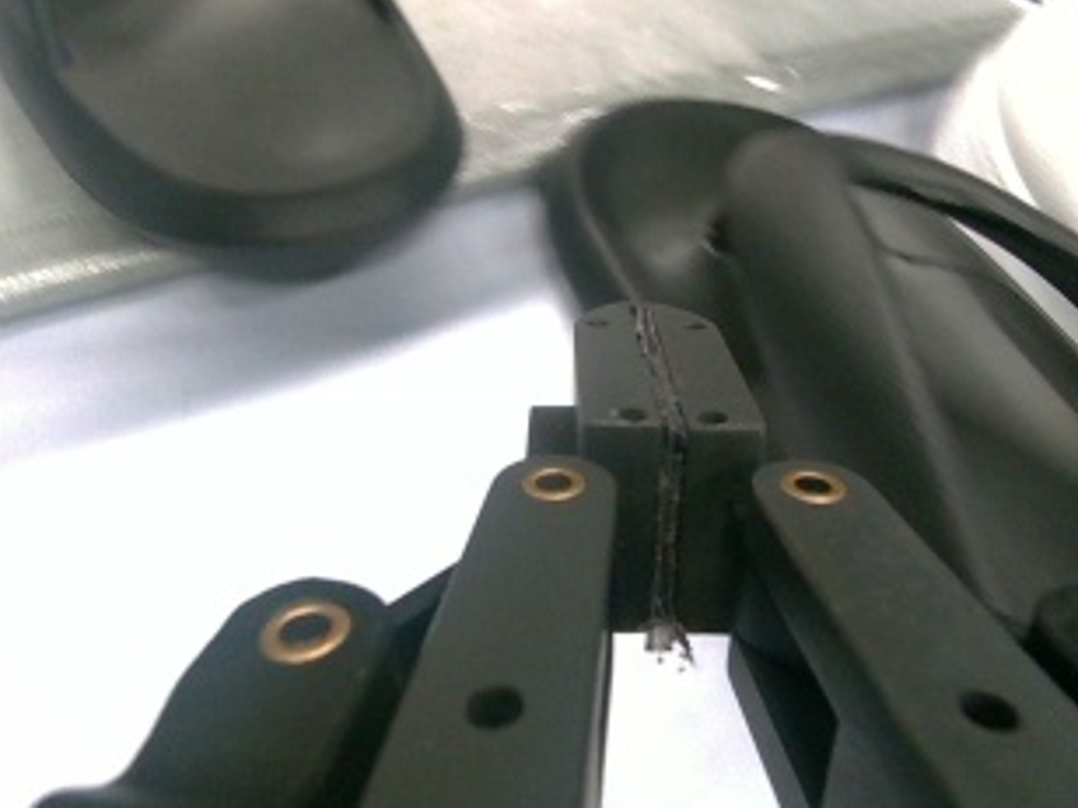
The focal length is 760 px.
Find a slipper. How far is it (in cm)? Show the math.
Location: (229, 89)
Edge pixels: (36, 122), (456, 122)
Span in pixels = 456 - 36 = 420 px
Physical span ≈ 9.1 cm
Distance = focal length · physical span / span in pixels = 760 · 9.1 / 420 = 16.5 cm
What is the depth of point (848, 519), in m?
0.07
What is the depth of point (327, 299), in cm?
18.7
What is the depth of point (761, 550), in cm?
7.5
